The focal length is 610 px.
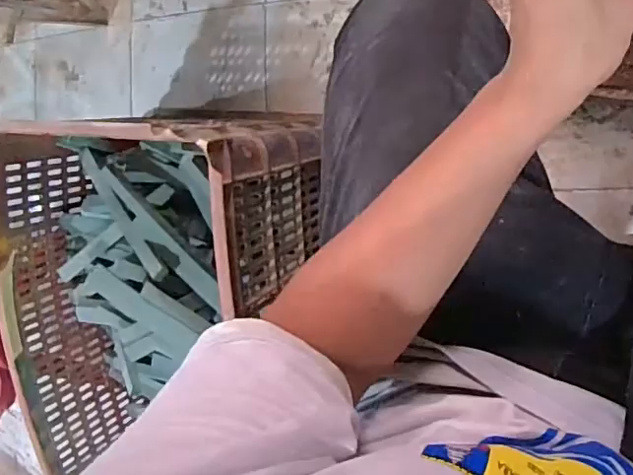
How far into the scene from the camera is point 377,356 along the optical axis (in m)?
0.40

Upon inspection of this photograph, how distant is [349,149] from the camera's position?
0.51m

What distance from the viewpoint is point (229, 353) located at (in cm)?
35.1

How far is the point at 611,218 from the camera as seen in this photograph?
2.591 feet

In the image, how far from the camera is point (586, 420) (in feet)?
1.21

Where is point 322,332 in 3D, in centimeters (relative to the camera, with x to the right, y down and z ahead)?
(0.1, 5.8, 37.9)

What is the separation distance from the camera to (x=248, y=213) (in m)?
0.67

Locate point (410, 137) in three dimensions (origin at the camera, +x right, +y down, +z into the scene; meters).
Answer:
(0.076, -0.081, 0.484)

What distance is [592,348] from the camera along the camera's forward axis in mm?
405

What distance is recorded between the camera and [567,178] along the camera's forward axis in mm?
795

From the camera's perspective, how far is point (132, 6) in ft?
3.39

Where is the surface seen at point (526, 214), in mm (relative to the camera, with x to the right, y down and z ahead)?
(166, -17, 461)
